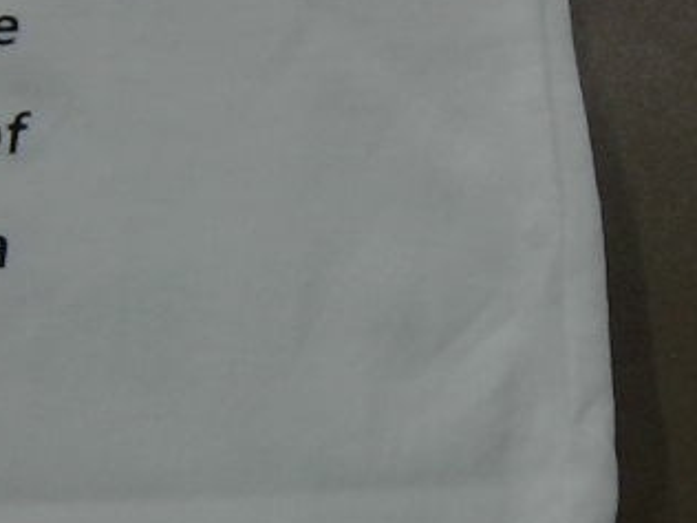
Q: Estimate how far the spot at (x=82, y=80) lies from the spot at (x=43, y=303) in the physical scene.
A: 44 millimeters.
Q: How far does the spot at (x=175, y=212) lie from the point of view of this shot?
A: 189 millimeters.
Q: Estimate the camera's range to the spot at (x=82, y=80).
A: 200 millimeters.
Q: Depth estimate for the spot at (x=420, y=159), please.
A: 186 millimeters.
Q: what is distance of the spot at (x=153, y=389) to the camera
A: 179 millimeters.
